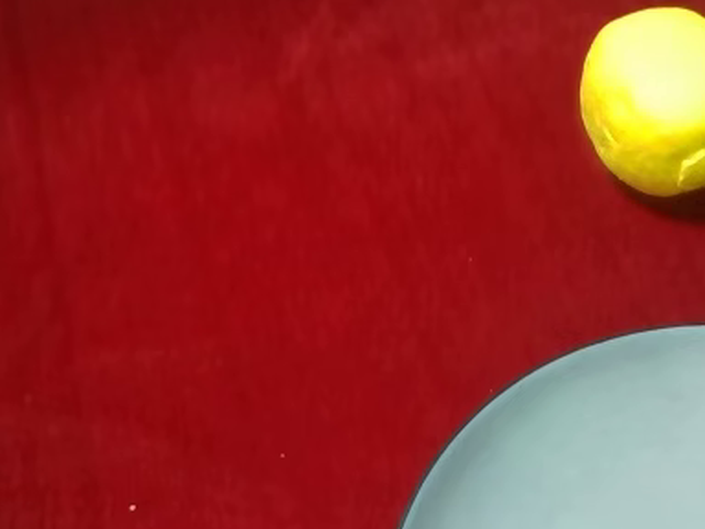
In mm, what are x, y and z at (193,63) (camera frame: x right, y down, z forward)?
(-80, -100, 565)

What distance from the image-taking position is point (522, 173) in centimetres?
50.0

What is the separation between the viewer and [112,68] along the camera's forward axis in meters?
0.569

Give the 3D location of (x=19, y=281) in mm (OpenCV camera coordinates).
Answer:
(-149, 8, 500)

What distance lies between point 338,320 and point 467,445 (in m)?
0.090

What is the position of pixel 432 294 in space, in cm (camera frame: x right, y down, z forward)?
(3.4, 1.3, 46.7)

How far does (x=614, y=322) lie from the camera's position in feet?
1.466

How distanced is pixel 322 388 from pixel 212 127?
0.159 meters

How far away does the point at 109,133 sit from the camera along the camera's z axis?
0.545 m

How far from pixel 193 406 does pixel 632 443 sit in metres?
0.171

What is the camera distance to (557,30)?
548 mm

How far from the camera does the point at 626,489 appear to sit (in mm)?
398

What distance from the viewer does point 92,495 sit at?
42.9cm

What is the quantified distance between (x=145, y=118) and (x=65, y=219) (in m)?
0.067

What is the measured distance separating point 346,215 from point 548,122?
0.340 feet

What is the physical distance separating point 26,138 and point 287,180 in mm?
135

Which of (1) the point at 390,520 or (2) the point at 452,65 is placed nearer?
(1) the point at 390,520

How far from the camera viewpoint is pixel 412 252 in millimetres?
482

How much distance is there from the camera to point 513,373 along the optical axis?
17.24 inches
